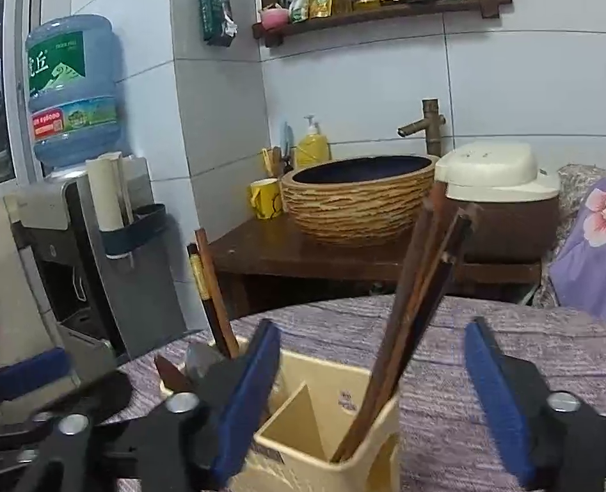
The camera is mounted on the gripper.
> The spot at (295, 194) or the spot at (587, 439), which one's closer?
The spot at (587, 439) and the spot at (295, 194) differ in depth, and the closer of them is the spot at (587, 439).
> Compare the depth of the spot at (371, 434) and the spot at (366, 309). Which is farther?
For the spot at (371, 434) versus the spot at (366, 309), the deeper object is the spot at (366, 309).
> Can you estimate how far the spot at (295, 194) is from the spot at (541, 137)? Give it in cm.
The direct distance between the spot at (541, 137) and the spot at (295, 194) works out to 68.6 cm.
